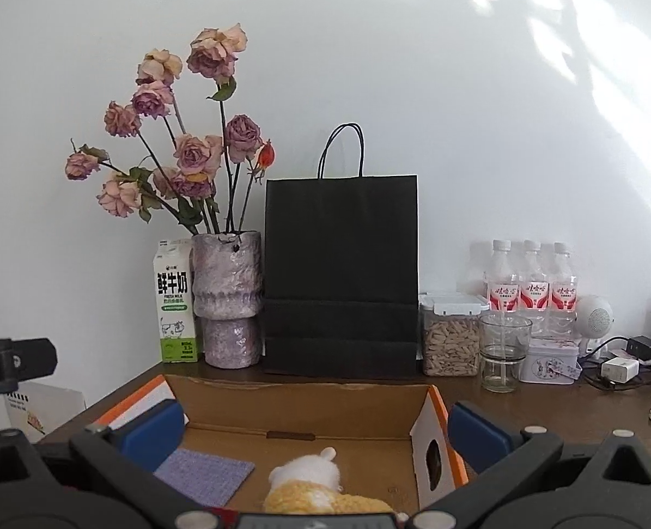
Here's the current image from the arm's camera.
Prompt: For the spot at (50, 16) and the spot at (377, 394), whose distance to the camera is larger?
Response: spot at (50, 16)

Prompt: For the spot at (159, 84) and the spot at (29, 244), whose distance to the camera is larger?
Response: spot at (29, 244)

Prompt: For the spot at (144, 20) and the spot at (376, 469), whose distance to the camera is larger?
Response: spot at (144, 20)

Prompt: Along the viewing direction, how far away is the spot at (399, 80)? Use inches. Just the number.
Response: 28.0

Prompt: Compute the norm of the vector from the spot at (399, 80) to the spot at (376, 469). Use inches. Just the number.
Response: 25.9

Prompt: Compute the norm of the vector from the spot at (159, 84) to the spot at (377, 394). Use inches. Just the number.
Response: 20.7

